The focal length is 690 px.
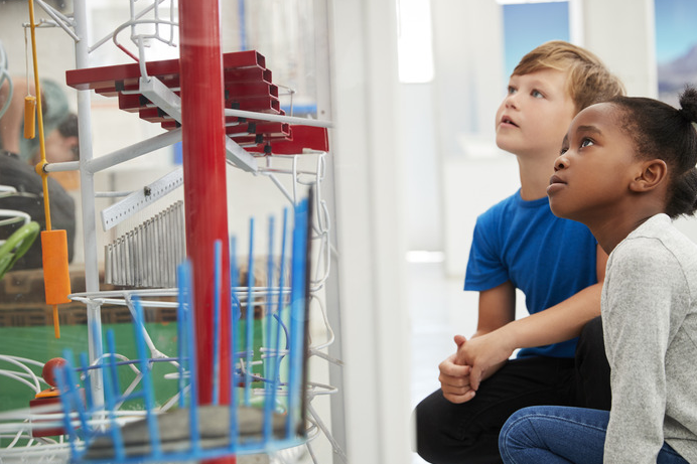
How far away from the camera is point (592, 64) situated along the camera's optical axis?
117cm

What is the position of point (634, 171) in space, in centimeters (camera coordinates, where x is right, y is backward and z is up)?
(36, -87, 8)

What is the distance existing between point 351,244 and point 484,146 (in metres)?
4.47

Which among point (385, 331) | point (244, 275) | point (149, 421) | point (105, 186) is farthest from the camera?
point (105, 186)

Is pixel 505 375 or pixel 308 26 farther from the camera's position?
pixel 505 375

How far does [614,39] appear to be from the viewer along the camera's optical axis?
4.14 meters

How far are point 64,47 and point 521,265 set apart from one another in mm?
820

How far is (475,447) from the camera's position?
3.76ft

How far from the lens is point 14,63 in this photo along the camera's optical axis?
1070 millimetres

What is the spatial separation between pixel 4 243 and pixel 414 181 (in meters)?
5.51

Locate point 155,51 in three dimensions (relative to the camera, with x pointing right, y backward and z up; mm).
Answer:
(-267, -957, 249)

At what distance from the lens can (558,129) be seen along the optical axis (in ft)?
3.71

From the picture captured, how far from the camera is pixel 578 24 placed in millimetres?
4406

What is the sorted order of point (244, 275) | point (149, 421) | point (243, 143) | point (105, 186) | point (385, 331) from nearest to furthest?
point (149, 421) → point (385, 331) → point (243, 143) → point (244, 275) → point (105, 186)

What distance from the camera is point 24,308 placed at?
3.58 ft

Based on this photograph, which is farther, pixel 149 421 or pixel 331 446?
pixel 331 446

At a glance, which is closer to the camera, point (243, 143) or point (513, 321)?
point (243, 143)

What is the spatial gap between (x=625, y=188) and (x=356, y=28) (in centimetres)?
45

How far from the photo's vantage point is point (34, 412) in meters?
0.52

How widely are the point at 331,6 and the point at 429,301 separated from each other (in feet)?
10.4

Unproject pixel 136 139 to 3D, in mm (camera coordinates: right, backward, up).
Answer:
(-336, -1101, 147)

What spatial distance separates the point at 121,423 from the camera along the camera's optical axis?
56 cm

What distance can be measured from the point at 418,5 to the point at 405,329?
189 inches
